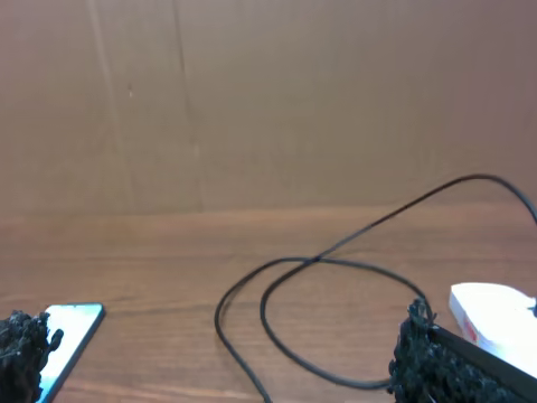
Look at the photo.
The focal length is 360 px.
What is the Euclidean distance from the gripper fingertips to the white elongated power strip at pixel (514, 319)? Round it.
28 cm from the fingertips.

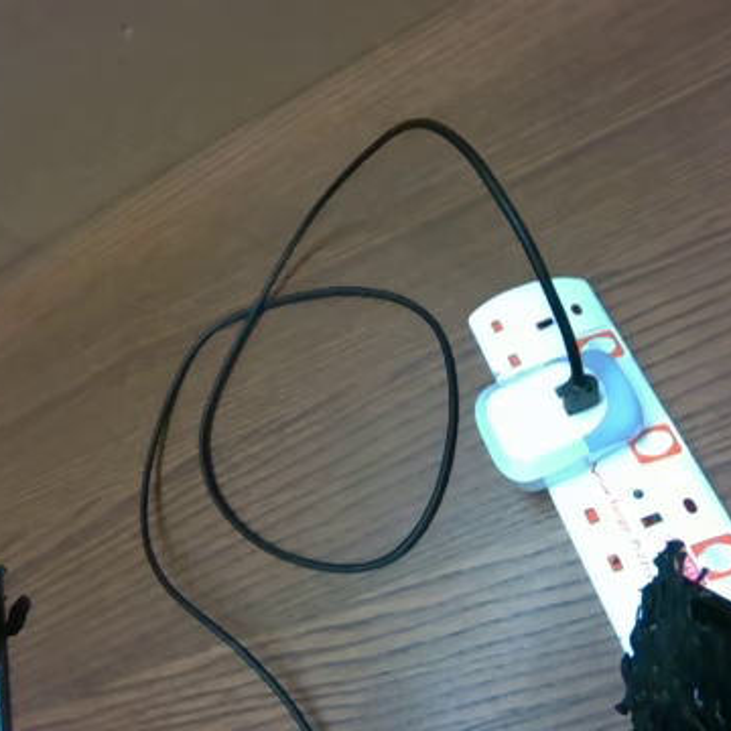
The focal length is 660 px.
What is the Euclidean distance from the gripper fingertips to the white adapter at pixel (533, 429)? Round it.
22 cm from the fingertips.

